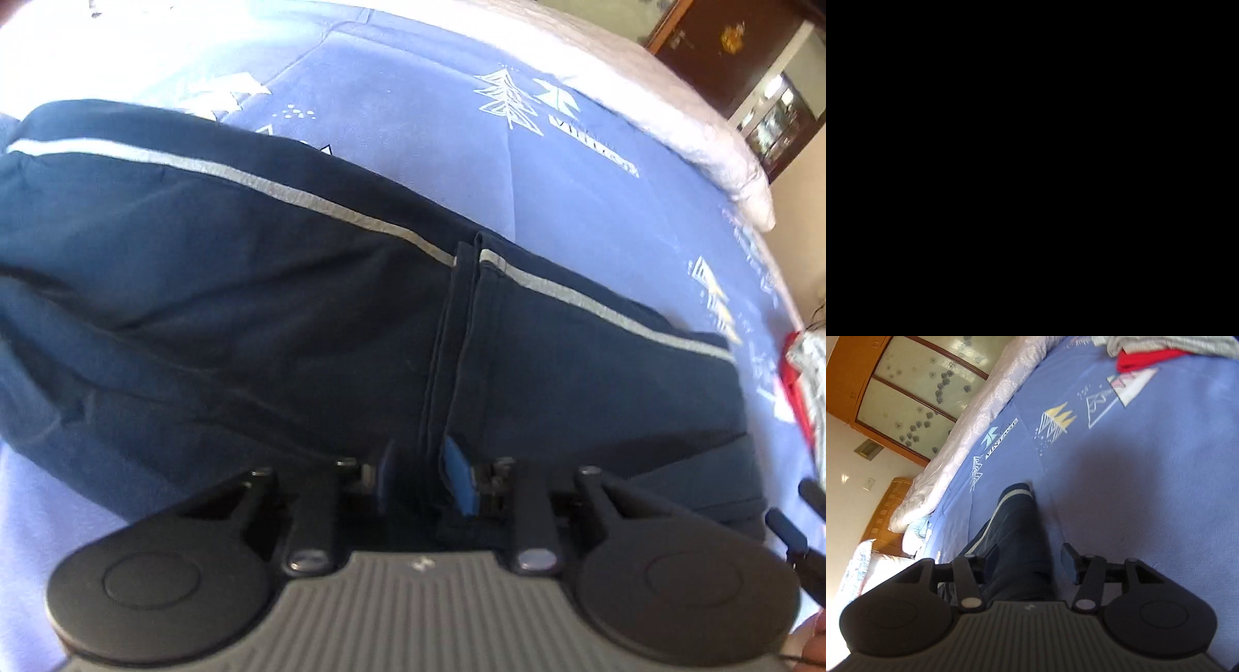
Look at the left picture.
estimated depth of the blue sheet at x=412, y=120 ... 29.5 cm
est. distance the surface at x=445, y=114 to the blue sheet at x=412, y=120 ... 4.6 cm
the surface at x=465, y=189 / the surface at x=501, y=136 distance ... 12.6 cm
closer: the surface at x=456, y=99 or the surface at x=465, y=189 ... The surface at x=465, y=189
the surface at x=248, y=458 distance to camera ... 13.0 cm
